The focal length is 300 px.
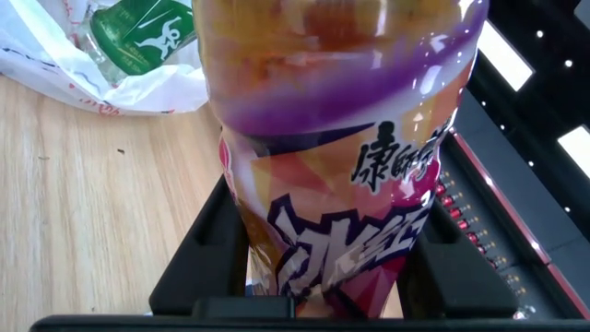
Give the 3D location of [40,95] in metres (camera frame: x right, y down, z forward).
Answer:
(-0.164, -0.046, 0.193)

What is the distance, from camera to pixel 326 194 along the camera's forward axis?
64mm

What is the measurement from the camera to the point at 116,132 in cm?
24.2

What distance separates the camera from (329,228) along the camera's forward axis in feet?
0.226

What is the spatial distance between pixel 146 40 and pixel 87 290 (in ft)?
0.642

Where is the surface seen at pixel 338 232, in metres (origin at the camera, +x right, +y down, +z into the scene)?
(0.010, 0.016, 0.069)

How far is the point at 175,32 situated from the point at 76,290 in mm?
205

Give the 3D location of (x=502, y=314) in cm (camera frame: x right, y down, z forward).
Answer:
(4.4, 3.1, 6.2)

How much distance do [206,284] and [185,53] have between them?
0.260 m

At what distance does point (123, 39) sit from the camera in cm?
24.6

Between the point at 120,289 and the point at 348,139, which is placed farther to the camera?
the point at 120,289

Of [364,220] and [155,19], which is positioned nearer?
[364,220]

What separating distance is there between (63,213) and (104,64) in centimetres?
14.3

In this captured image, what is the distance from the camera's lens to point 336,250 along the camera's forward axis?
0.072m

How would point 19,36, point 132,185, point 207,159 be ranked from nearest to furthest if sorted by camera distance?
point 19,36
point 132,185
point 207,159

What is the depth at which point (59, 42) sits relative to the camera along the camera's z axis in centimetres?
16.9

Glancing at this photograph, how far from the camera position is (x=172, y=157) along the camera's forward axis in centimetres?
29.6

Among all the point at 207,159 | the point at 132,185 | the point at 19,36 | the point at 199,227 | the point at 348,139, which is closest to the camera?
the point at 348,139

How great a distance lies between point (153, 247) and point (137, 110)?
0.099 metres

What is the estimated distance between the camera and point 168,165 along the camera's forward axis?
28.4cm

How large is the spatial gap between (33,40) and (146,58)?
0.340 feet

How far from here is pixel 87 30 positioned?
0.819 feet

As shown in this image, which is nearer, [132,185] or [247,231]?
[247,231]
